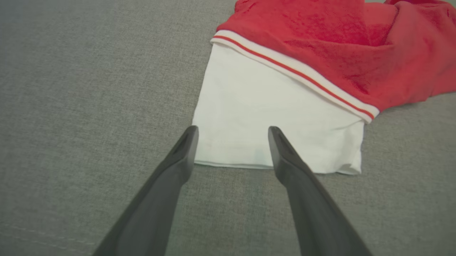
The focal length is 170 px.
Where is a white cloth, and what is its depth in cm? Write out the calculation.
Pixel: (252, 100)
Opposite edges: (197, 103), (354, 114)
Apparent size = sqrt((354 - 197)^2 + (114 - 103)^2) = 157 px
Real size: about 12.9 cm
Depth = focal length * real size / apparent size = 170 * 12.9 / 157 = 14.0 cm
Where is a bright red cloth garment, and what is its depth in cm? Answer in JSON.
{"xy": [377, 47], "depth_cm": 13.8}
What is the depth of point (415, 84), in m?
0.16
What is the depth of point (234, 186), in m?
0.12
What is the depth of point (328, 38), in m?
0.19
